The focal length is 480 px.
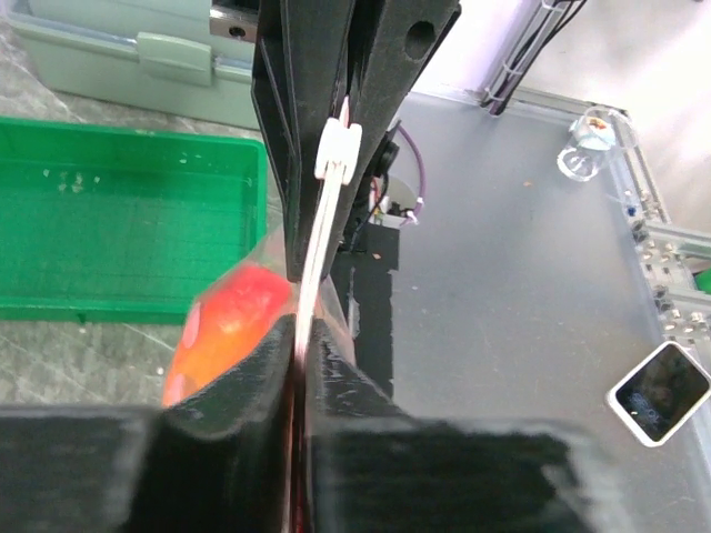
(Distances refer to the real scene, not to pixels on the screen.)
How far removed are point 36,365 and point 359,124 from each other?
479mm

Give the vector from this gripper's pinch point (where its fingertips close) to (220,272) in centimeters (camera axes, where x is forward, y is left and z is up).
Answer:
(41.5, 14.5, 1.1)

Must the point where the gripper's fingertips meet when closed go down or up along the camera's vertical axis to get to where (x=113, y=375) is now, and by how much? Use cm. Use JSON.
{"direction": "down", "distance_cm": 9.4}

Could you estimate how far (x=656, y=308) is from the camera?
70.8 centimetres

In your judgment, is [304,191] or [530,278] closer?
[304,191]

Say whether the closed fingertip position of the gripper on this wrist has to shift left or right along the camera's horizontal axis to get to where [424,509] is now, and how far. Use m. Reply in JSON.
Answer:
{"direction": "right", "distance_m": 0.021}

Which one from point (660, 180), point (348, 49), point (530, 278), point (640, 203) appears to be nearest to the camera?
point (348, 49)

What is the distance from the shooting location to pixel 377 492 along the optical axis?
0.031 m

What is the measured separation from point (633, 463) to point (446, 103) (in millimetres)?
598

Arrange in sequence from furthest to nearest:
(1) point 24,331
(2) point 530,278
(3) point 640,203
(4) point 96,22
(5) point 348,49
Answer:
1. (3) point 640,203
2. (2) point 530,278
3. (4) point 96,22
4. (1) point 24,331
5. (5) point 348,49

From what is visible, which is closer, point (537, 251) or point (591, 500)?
point (591, 500)

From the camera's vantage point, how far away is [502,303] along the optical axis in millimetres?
641

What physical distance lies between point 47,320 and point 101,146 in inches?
8.87

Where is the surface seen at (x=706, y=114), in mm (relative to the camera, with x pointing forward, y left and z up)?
(1169, -814, 354)

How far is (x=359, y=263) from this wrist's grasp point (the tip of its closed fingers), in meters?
0.467

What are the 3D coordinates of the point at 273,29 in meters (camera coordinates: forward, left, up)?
(0.148, 0.026, 0.074)

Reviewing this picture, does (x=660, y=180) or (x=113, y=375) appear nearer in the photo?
(x=113, y=375)

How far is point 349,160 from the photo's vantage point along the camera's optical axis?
0.128 meters

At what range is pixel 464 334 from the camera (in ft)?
1.971

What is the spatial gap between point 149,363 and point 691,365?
0.677m

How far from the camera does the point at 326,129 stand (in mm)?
129

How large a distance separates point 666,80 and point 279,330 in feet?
4.077

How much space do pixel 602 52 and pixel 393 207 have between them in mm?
654

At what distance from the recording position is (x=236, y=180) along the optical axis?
0.638m

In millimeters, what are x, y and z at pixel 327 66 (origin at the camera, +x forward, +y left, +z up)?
(125, 8, 52)

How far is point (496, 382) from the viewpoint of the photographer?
0.578 metres

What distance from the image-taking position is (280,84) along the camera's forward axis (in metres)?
0.150
